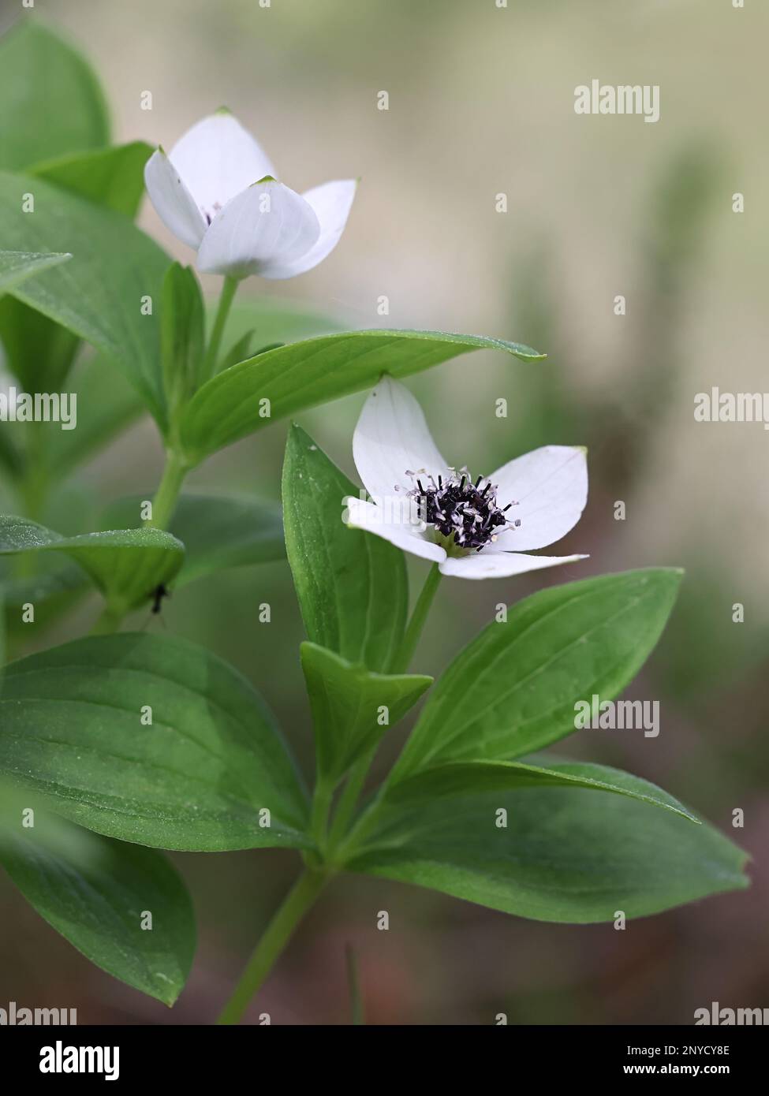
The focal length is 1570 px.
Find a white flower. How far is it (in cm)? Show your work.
Position in the image: (461, 500)
Edges: (353, 454), (584, 557)
Size in pixels = sqrt((584 - 353)^2 + (557 - 454)^2) = 253 px
Actual size ≈ 1.9 cm
Depth = focal length * actual size / size in pixels = 1570 * 1.9 / 253 = 11.8 cm
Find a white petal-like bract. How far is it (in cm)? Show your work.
Position in the image: (499, 564)
Edges: (440, 568), (586, 558)
Size in pixels = sqrt((586 - 440)^2 + (568 - 558)^2) = 146 px
Actual size ≈ 1.0 cm
Depth = focal length * actual size / size in pixels = 1570 * 1.0 / 146 = 10.8 cm
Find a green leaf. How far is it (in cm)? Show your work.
Position in the image: (554, 853)
Edges: (353, 856), (741, 866)
Size in pixels = sqrt((741 - 353)^2 + (866 - 856)^2) = 388 px
Actual size ≈ 3.1 cm
Depth = focal length * actual size / size in pixels = 1570 * 3.1 / 388 = 12.5 cm
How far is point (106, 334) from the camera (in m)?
0.125
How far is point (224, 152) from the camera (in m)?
0.132
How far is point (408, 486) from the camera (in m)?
0.119
